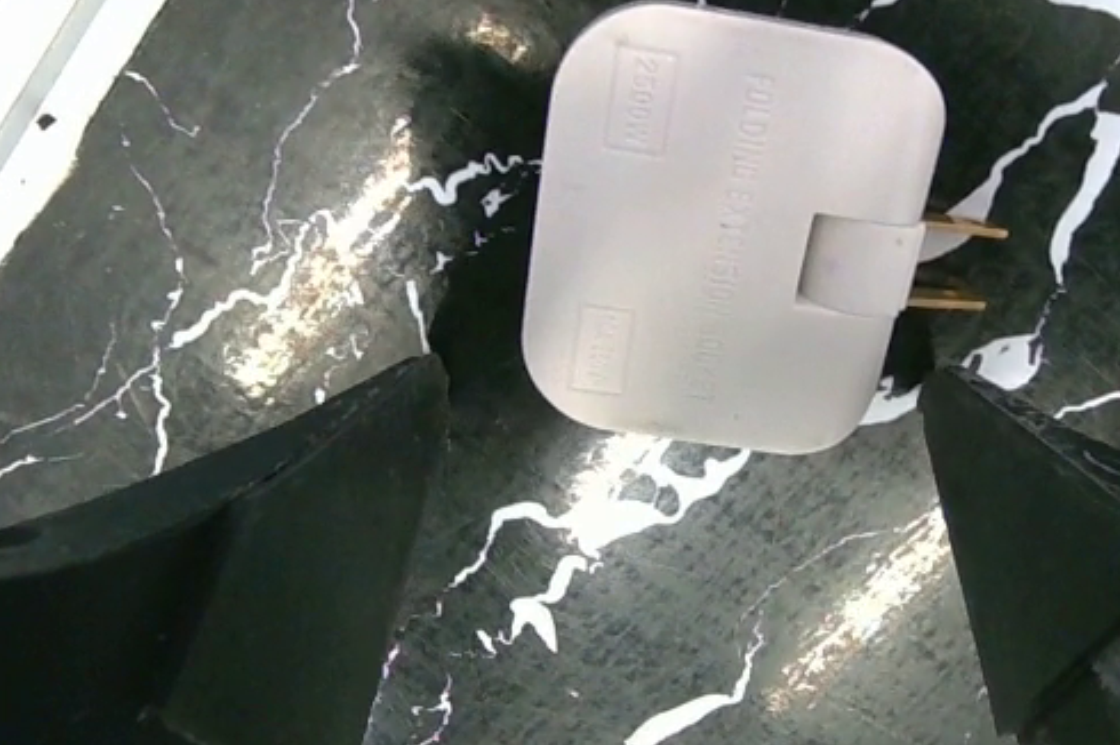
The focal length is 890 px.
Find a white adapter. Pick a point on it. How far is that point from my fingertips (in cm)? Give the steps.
Where the fingertips would meet: pixel (679, 371), depth ≈ 14.9 cm
White adapter: pixel (737, 172), depth ≈ 12.4 cm
Ahead = object depth - fingertip depth = 12.4 - 14.9 = -2.5 cm
Right of the fingertips ≈ 0.8 cm
Down from the fingertips ≈ -3.1 cm
Distance = sqrt(ahead^2 + right^2 + down^2) = sqrt((-2.5)^2 + 0.8^2 + (-3.1)^2) = 4.1 cm
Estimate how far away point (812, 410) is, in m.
0.140
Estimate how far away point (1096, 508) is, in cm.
8.6
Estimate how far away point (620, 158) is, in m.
0.123
